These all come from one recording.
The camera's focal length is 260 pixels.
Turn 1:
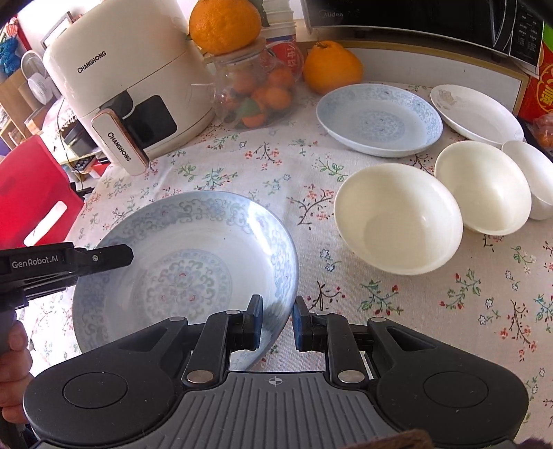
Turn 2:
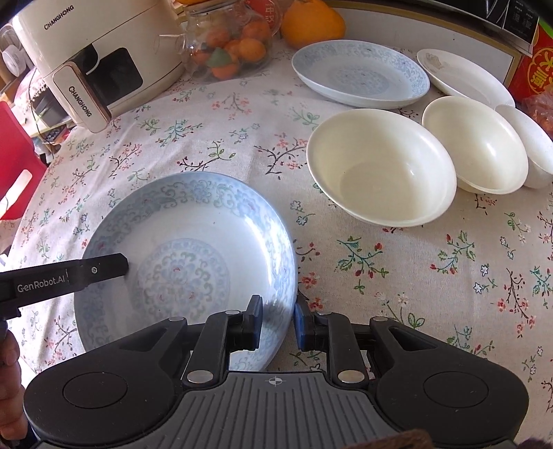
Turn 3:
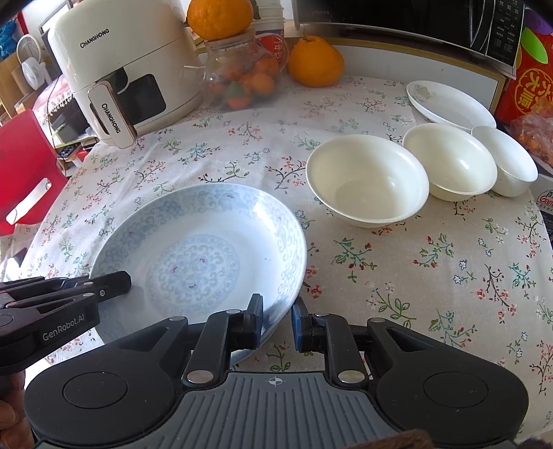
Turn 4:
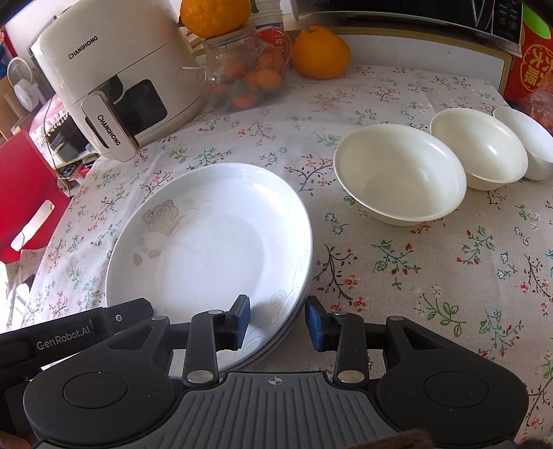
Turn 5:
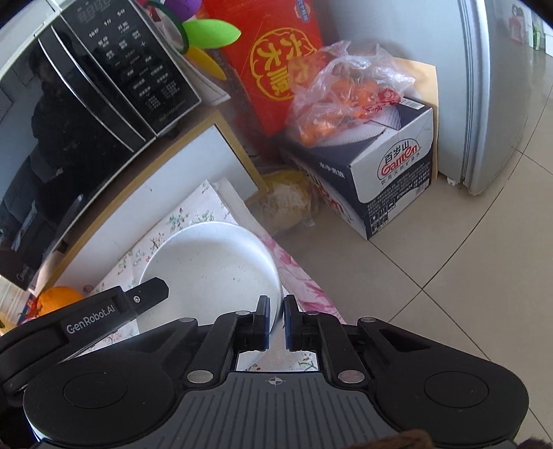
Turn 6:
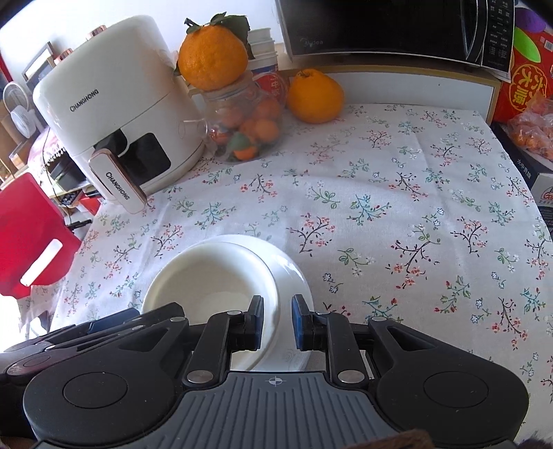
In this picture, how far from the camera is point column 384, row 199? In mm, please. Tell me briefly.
Somewhere near 292mm.
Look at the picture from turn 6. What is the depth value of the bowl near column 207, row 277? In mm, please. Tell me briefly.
It's about 177mm away.
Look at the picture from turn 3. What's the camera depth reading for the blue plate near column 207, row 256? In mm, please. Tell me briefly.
Roughly 187mm from the viewpoint.
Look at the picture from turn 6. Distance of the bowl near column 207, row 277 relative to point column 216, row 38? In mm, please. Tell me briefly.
Just about 286mm.
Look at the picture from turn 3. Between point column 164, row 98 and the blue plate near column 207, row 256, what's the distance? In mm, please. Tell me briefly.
Around 308mm, point to point.
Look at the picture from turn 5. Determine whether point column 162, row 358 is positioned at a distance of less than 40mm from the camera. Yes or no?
No.
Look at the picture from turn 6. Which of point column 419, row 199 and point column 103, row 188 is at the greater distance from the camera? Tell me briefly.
It's point column 103, row 188.
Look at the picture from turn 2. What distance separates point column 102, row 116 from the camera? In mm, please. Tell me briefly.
248mm.
